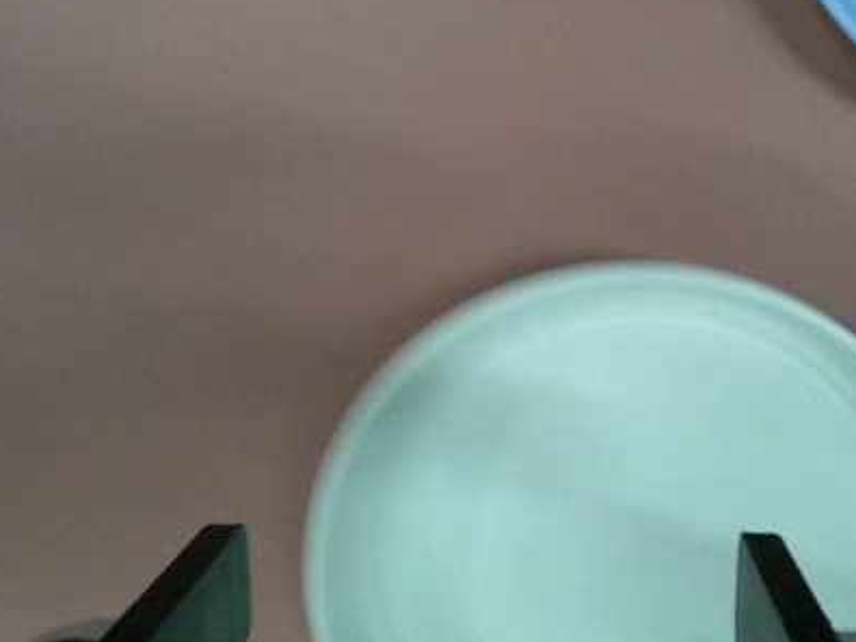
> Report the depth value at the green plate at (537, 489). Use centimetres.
Close to 26.4 centimetres.
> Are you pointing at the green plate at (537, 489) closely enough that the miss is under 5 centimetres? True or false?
True.
